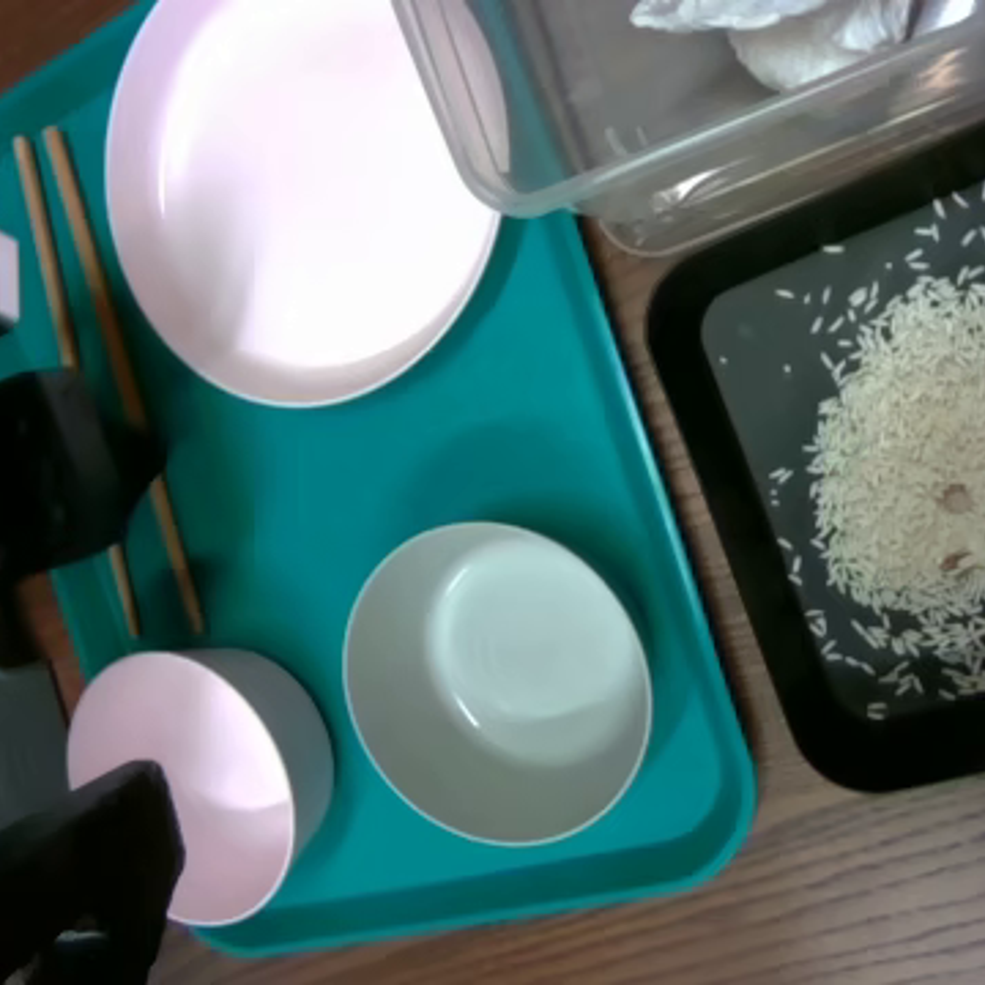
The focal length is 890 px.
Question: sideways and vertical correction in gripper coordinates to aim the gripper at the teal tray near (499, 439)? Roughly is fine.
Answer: Go 4 cm to the left and 6 cm down.

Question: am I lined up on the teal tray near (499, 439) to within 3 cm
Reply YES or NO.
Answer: NO

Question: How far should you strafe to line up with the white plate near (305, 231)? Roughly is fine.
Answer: About 12 cm to the left, I think.

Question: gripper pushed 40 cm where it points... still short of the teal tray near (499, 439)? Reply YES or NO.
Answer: NO

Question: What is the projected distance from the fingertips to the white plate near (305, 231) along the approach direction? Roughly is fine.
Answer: 31 cm or so.

